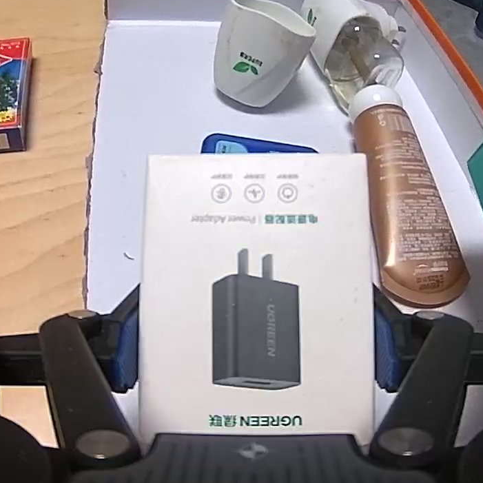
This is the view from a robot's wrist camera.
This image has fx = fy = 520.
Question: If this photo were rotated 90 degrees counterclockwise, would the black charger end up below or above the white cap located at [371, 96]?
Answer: below

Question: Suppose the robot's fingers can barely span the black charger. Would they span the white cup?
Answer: no

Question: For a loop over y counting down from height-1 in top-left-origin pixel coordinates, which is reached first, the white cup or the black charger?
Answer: the black charger

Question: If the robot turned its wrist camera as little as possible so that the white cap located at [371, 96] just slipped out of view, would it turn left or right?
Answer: left

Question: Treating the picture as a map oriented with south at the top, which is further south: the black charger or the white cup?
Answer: the white cup

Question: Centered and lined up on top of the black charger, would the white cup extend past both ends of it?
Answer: yes

